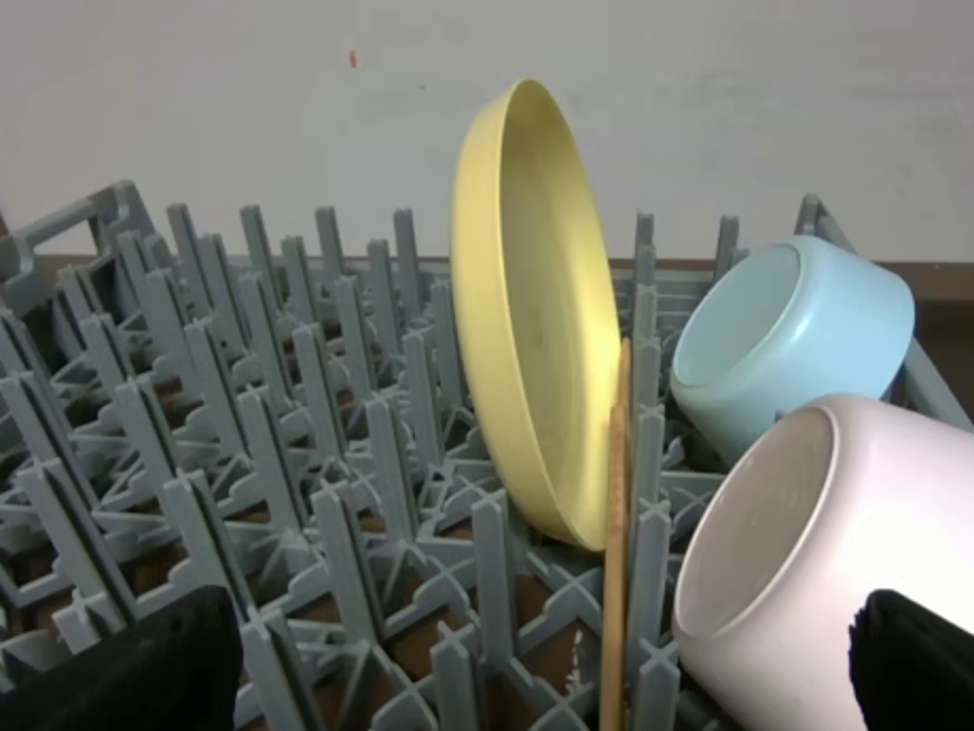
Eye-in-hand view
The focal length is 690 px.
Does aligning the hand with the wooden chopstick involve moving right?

Yes.

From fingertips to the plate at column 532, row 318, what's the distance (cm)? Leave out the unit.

21.9

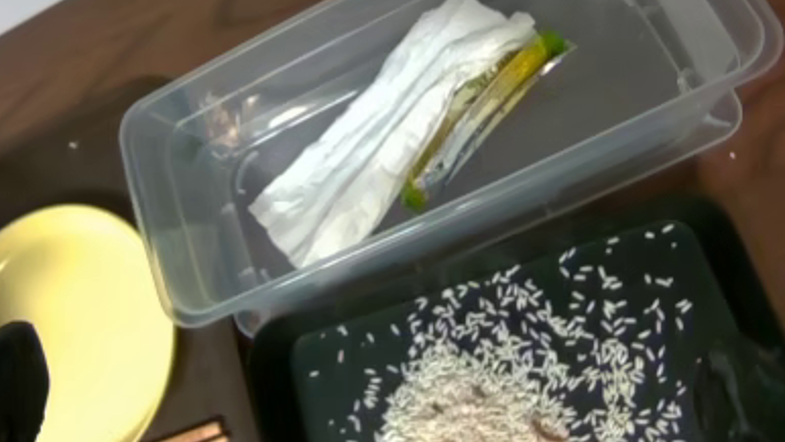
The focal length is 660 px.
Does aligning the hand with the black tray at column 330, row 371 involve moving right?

No.

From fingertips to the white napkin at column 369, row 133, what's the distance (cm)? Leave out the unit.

32.1

